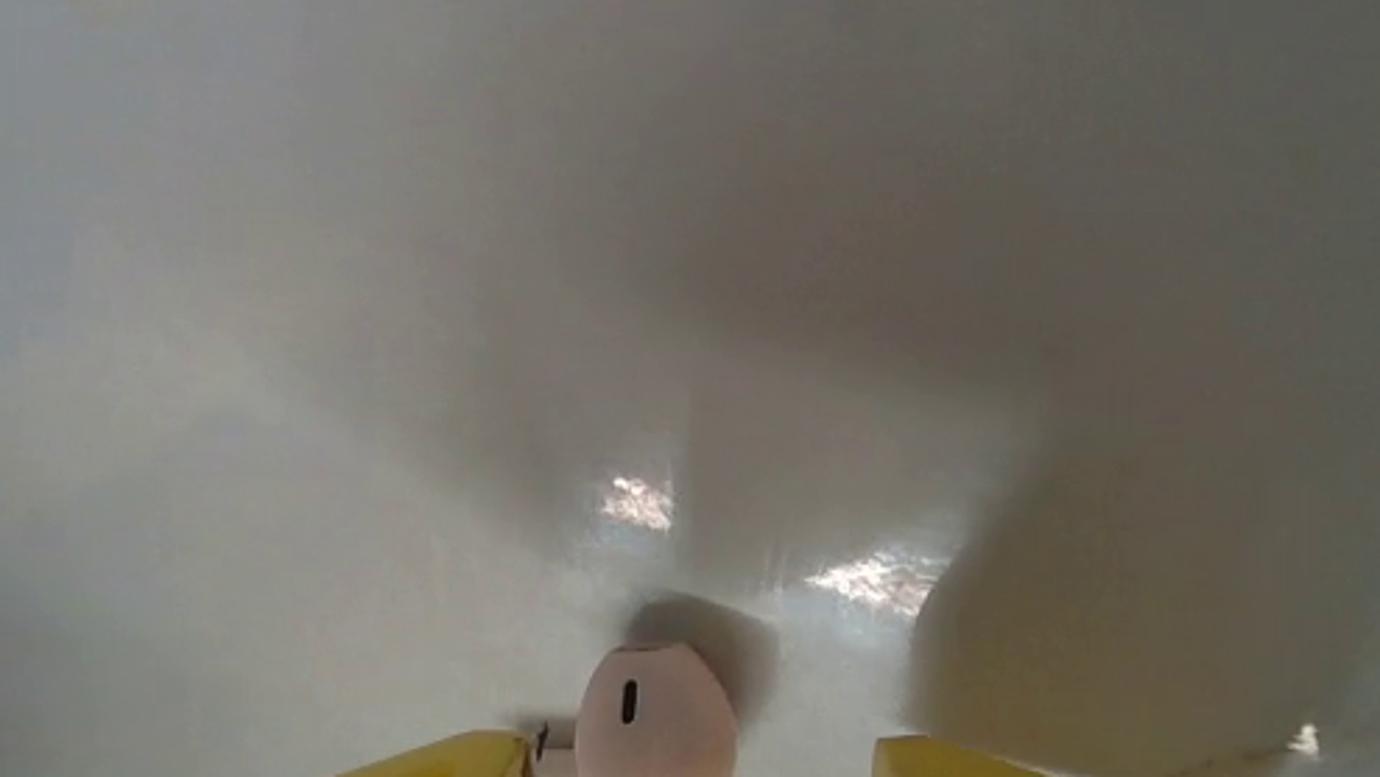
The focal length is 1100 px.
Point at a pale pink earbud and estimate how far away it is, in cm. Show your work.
Position in the image: (657, 719)
Endpoints: (576, 735), (736, 735)
Size in the image = 736 - 576 = 160 px
Physical size ~ 1.5 cm
Distance = focal length * physical size / size in the image = 1100 * 1.5 / 160 = 10.3 cm
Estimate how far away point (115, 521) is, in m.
0.130
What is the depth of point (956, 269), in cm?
7.9
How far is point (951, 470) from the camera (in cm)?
8.6
